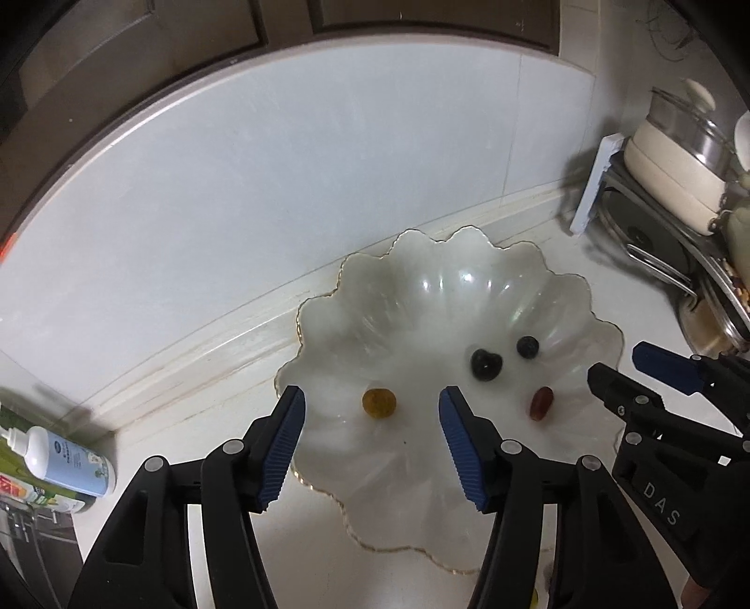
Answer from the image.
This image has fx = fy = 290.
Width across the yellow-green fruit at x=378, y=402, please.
27 millimeters.
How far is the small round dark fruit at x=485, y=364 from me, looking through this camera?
228 millimeters.
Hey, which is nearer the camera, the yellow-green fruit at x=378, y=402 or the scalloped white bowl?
The yellow-green fruit.
